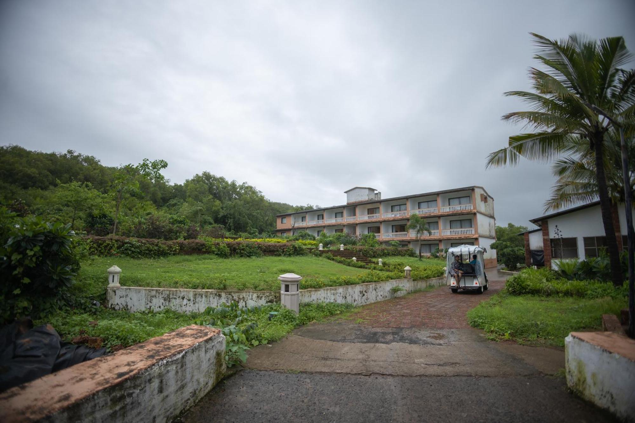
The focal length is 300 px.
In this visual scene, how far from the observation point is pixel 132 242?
535 inches

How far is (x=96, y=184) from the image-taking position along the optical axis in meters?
30.3

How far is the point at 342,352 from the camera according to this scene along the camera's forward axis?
4.93 metres

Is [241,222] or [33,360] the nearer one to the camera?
[33,360]

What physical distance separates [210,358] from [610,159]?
544 inches

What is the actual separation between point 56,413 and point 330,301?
7.55m

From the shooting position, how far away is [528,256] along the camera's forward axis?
77.5ft

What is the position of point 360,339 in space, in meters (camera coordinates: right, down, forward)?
(0.81, 2.43, 5.75)

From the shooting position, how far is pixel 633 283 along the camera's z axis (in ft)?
14.8

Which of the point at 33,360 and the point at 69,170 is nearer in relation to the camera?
the point at 33,360

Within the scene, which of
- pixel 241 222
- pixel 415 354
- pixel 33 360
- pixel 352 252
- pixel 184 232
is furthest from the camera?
pixel 241 222

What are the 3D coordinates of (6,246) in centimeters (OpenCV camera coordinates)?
(-470, 53, 458)

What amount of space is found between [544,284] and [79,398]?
12552mm

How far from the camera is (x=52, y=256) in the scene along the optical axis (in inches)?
211

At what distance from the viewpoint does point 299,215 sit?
44.3 meters

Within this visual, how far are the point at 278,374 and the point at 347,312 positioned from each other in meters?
5.12

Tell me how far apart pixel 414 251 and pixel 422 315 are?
75.4 feet

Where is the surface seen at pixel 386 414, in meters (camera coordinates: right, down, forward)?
(0.68, 1.98, 2.97)

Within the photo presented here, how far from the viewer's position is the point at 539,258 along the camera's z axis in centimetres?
2208

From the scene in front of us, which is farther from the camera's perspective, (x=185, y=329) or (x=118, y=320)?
(x=118, y=320)

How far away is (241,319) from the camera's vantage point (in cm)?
653

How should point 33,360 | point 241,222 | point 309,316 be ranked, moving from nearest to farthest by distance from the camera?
point 33,360 < point 309,316 < point 241,222

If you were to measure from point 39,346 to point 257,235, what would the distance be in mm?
34308
